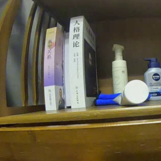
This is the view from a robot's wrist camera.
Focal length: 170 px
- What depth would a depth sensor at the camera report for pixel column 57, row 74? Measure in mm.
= 411
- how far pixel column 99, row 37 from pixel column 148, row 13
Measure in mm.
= 204
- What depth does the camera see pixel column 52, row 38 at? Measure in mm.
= 417
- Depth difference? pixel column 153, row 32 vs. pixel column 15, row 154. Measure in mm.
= 375
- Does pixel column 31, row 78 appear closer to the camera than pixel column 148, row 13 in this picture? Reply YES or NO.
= YES
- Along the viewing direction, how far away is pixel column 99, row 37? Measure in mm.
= 601
